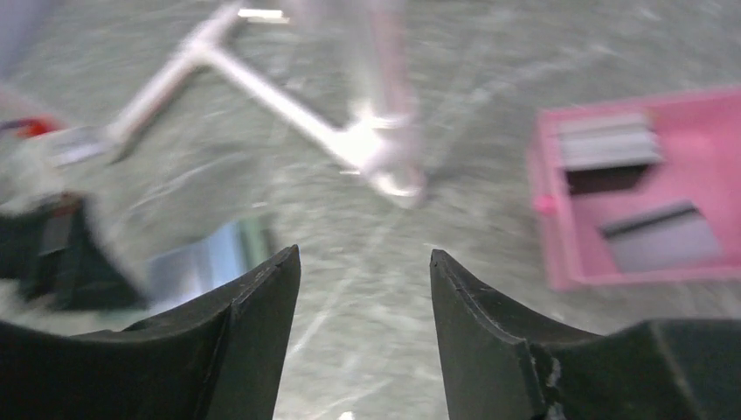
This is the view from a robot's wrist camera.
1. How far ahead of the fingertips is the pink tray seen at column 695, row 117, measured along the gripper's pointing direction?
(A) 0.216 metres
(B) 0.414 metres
A
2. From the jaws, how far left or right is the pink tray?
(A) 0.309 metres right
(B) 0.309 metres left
A
